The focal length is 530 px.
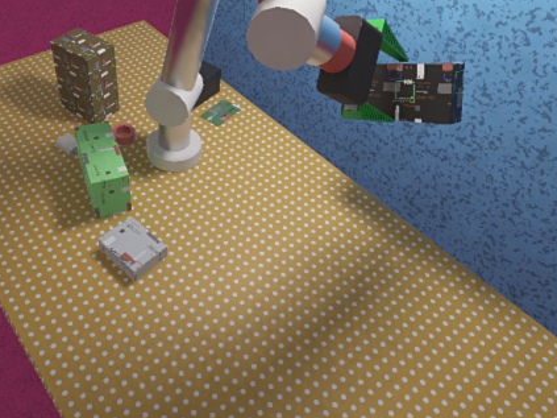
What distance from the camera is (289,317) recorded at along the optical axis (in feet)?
2.792

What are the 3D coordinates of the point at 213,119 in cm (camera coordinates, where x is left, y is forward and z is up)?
(14.1, 114.6, 19.5)

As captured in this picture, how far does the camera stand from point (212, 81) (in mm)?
1165

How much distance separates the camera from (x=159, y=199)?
3.186 feet

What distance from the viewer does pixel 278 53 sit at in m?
0.630

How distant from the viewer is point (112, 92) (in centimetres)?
107.6

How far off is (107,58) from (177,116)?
0.733 ft

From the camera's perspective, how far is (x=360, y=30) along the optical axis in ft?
2.356

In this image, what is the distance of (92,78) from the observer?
1.000 meters

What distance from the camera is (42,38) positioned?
2394 mm

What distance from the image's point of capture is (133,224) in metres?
0.888

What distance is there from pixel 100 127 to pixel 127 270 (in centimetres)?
28.2

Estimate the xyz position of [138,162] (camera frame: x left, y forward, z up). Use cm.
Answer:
(27.5, 102.7, 9.0)

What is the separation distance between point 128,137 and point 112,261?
0.293 meters

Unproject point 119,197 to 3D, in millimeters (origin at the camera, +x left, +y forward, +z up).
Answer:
(277, 905, 19)
